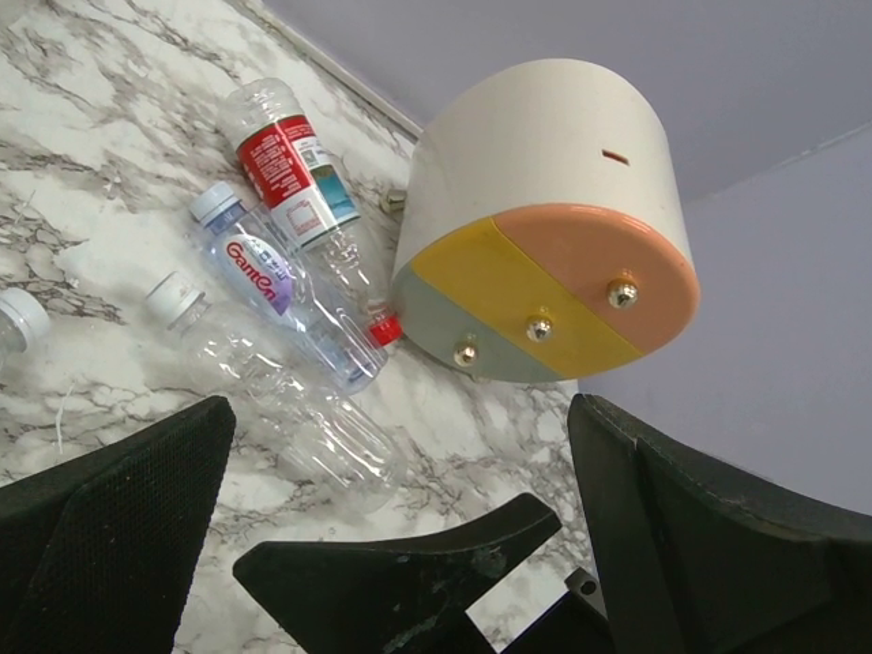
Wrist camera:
The real-world length of the label at (284, 157) comes to approximately 9.1 centimetres.
Along the camera's viewing axis, the label at (284, 157) is 44.5 centimetres out.
The breadth of the label at (284, 157) is about 5.9 centimetres.
